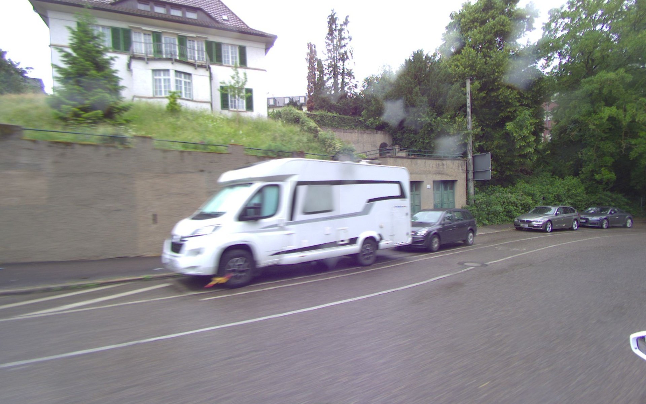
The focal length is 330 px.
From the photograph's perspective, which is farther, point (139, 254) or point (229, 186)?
point (139, 254)

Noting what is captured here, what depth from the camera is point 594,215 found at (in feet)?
69.5

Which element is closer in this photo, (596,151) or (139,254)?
(139,254)

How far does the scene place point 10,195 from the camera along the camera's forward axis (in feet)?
27.4

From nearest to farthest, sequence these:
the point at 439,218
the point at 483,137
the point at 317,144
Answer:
the point at 439,218 < the point at 317,144 < the point at 483,137

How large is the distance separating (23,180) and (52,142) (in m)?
1.17

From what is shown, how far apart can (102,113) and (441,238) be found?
46.3 ft

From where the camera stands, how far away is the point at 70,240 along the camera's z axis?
886 centimetres

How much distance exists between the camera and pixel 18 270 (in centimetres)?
770

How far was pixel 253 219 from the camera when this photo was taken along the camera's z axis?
674cm

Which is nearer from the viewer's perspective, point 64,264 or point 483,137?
point 64,264

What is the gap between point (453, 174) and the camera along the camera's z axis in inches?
840

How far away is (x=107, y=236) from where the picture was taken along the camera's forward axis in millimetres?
9287

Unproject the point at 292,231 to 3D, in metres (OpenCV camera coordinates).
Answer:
(-0.72, 0.57, 7.33)

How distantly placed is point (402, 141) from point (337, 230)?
65.6ft

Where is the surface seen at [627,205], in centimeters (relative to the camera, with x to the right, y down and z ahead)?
(2490, 7, 2728)

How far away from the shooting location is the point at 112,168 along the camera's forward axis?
946cm

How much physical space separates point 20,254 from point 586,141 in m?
35.4

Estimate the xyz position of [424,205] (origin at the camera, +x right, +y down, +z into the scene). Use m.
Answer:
(5.97, 0.04, 19.91)

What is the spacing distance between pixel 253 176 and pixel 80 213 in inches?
222

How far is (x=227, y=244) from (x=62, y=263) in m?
5.40

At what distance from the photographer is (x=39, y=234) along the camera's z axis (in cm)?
854

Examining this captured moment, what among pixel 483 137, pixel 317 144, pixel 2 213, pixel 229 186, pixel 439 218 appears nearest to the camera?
pixel 229 186
